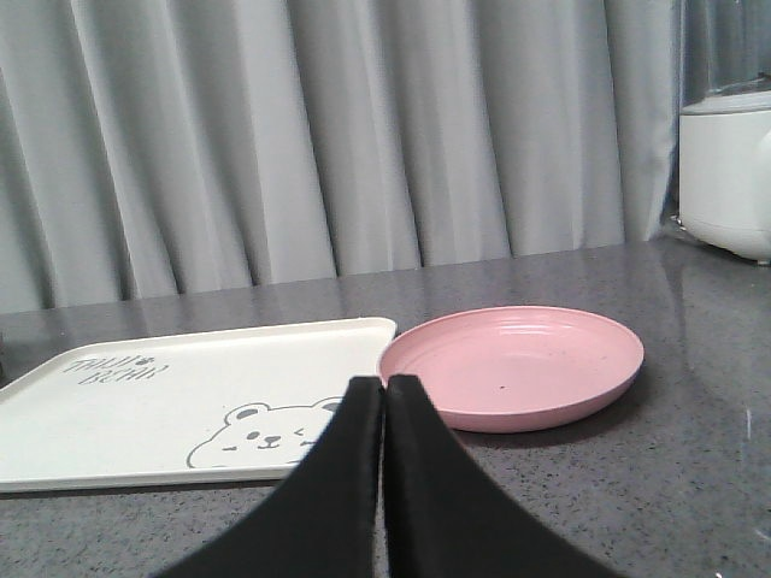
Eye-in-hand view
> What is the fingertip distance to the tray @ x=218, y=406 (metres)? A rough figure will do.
~0.40 metres.
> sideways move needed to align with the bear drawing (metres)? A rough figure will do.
0.09 metres to the left.
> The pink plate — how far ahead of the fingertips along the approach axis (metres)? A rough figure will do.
~0.31 metres.
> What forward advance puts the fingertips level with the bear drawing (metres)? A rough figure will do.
~0.26 metres.
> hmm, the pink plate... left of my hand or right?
Right.
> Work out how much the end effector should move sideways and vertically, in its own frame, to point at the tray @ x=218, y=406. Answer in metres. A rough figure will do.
0.13 metres to the left; 0.21 metres down.
